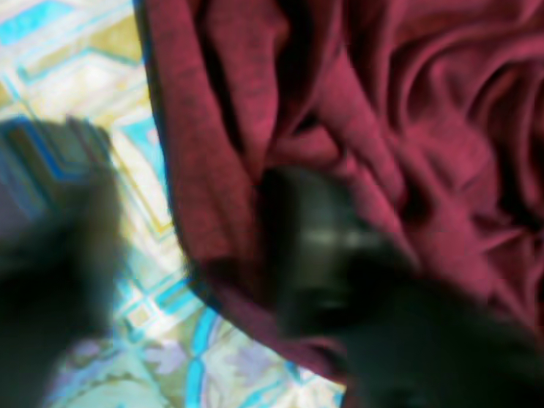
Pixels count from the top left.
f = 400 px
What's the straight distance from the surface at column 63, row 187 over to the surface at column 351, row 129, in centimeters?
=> 7.8
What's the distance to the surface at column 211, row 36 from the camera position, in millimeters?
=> 97
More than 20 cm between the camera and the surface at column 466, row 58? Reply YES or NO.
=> NO
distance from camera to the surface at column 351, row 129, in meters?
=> 0.111
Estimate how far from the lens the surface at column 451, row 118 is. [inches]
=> 5.0
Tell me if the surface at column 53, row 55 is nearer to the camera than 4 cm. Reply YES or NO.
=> NO
